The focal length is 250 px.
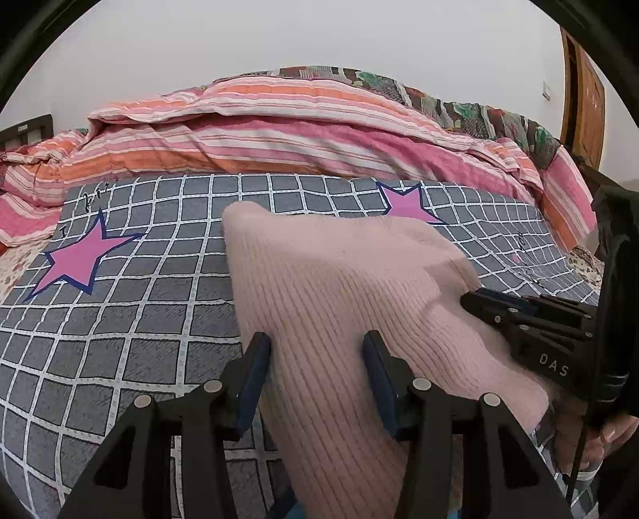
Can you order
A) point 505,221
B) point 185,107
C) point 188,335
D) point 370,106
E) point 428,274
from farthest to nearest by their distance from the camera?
point 505,221
point 370,106
point 185,107
point 428,274
point 188,335

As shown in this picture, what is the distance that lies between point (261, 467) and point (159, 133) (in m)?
0.443

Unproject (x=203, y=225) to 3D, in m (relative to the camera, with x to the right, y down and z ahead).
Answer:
(-0.140, -0.064, 0.278)

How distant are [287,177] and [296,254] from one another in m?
0.221

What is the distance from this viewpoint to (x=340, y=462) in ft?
0.235

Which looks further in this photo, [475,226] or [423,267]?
[475,226]

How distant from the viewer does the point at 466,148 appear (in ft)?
1.285

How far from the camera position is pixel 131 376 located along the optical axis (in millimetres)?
107

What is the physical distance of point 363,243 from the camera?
0.612 feet

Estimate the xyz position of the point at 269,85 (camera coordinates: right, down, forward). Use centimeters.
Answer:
(-7.9, -32.8, 32.0)

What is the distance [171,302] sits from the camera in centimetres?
16.6

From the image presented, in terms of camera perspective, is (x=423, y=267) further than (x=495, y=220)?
No

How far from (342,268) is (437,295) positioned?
0.069m

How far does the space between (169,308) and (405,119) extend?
1.483ft

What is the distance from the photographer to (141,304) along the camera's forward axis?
0.157 m

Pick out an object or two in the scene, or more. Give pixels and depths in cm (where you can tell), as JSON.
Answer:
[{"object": "pale pink ribbed knit garment", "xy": [343, 295], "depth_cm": 13.1}, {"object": "wooden door", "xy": [583, 100]}]

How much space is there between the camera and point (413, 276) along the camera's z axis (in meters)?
0.160

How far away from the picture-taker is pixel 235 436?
0.199 ft
